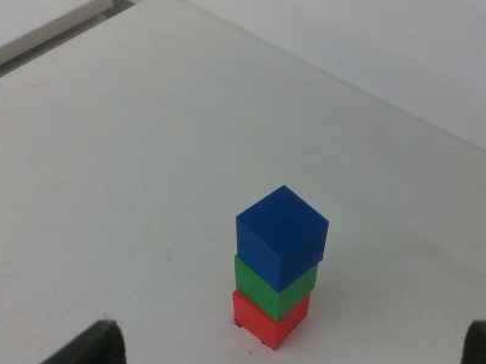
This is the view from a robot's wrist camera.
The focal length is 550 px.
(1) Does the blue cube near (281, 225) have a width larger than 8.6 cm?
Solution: No.
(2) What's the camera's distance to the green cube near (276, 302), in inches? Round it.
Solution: Depth: 17 in.
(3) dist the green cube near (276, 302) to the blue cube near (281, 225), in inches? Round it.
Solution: I get 3 in.
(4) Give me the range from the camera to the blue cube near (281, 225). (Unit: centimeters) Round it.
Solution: Depth: 40 cm.
